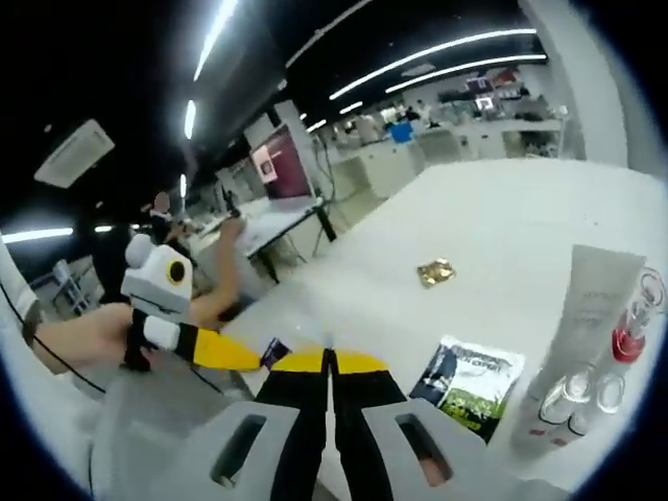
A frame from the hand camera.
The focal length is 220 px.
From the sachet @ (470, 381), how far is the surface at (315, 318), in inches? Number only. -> 11.3
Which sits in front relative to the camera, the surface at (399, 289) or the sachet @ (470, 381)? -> sachet @ (470, 381)
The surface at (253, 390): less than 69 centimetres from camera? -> Yes
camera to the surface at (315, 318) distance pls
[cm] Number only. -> 40.0
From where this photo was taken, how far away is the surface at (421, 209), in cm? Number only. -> 61.8
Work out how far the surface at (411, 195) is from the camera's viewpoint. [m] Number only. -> 0.742
